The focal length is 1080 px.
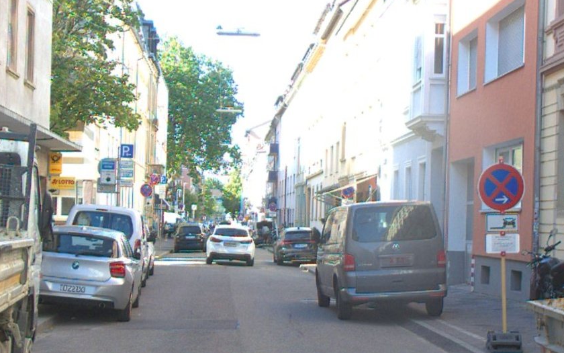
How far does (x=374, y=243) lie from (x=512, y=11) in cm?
791

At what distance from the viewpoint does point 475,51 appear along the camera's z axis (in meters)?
27.5

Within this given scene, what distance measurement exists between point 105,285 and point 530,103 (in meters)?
9.43

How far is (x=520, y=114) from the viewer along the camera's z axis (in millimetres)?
22090

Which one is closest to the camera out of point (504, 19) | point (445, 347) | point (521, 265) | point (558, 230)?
point (445, 347)

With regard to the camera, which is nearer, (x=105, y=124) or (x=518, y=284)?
(x=518, y=284)

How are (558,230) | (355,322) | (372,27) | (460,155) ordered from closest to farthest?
(355,322)
(558,230)
(460,155)
(372,27)

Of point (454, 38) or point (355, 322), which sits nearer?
point (355, 322)

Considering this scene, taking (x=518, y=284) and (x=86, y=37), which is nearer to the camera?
(x=518, y=284)

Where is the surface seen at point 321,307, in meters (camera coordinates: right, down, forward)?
(0.78, 2.45, 21.14)

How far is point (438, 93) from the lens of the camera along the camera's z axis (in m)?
29.3

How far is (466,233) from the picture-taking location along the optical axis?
92.9 feet

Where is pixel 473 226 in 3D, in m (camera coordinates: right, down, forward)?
(5.02, 1.24, 28.44)

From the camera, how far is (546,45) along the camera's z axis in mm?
20790

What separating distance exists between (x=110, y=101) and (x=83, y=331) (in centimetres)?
2946

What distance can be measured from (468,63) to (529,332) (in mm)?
12985

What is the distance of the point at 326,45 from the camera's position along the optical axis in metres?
63.9

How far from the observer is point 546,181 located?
67.6ft

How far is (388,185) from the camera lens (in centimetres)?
4025

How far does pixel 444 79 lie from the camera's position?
29.4 meters

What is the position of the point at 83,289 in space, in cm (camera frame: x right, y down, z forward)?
(-309, 167, 1679)

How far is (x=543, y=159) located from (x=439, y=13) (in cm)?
959

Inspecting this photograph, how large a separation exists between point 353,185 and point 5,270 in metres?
42.6
